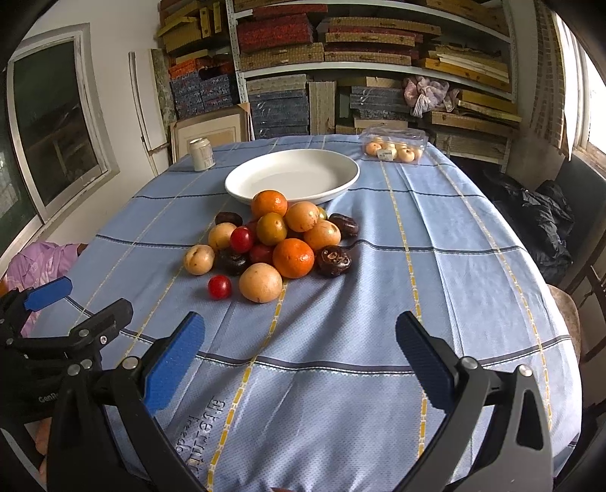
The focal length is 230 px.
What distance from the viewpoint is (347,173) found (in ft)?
1.42

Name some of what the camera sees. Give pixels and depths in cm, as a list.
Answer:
- empty white plate (292, 176): 46.7 cm
- drink can (202, 153): 55.7 cm
- small red tomato (219, 287): 24.5 cm
- tan fruit (260, 282): 23.5 cm
- blue checked cloth (436, 242): 28.8 cm

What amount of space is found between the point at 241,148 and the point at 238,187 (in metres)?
0.36

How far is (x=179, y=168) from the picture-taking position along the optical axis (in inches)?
25.07

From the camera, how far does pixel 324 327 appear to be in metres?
0.21

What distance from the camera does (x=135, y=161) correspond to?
1214 millimetres

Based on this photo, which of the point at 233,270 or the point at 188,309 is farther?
the point at 233,270

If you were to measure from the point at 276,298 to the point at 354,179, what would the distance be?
23.7 centimetres

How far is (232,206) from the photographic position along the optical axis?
412 mm

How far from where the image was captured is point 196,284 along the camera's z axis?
0.897ft

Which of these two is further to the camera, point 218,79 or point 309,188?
point 218,79

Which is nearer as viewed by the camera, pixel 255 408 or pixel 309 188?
pixel 255 408

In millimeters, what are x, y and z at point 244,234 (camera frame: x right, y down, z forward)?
(-64, -18, 266)

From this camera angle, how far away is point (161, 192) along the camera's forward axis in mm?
511

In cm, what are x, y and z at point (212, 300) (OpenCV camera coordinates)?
(-10.0, 5.9, 25.3)

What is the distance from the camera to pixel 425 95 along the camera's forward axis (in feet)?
3.23

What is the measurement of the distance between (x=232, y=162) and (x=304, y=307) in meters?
0.52

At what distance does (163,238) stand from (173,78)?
1729 mm
